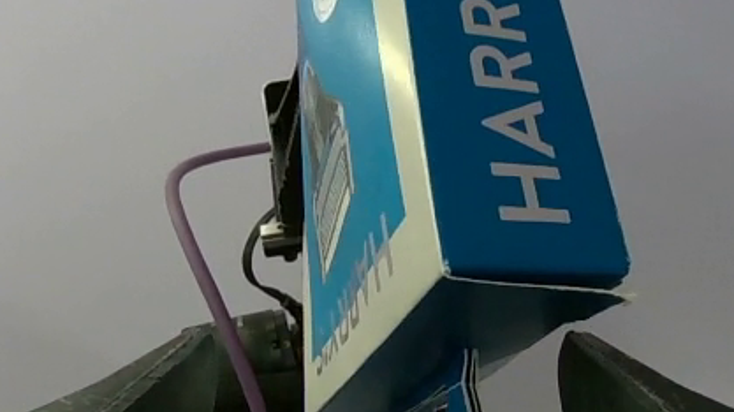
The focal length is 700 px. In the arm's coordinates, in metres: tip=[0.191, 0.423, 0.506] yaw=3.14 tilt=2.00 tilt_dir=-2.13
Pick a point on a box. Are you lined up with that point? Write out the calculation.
Box: pixel (465, 231)
Where the gripper would land if lowered vertically: (375, 334)
Offset right in the image: about 0.031 m
Offset up in the image: about -0.044 m, ignoring height (the point only appears above the landing spot because of the viewpoint)
Image right, in the arm's axes = (cos(yaw), sin(yaw)) = (cos(3.14), sin(3.14)) = (-1.000, 0.002)
Image up, in the arm's axes = (-sin(yaw), cos(yaw)) = (-0.002, -1.000)
Move = offset right * image right + offset up * image up = 0.031 * (-1.000, 0.002) + (-0.044) * (-0.002, -1.000) = (-0.031, 0.044) m
Goal = tip + move = (0.191, 0.423) + (-0.031, 0.044) = (0.160, 0.467) m
Length of the move = sqrt((-0.031)^2 + 0.044^2) = 0.054 m
Lined up (within 0.02 m)? 0.054 >= 0.02, so no
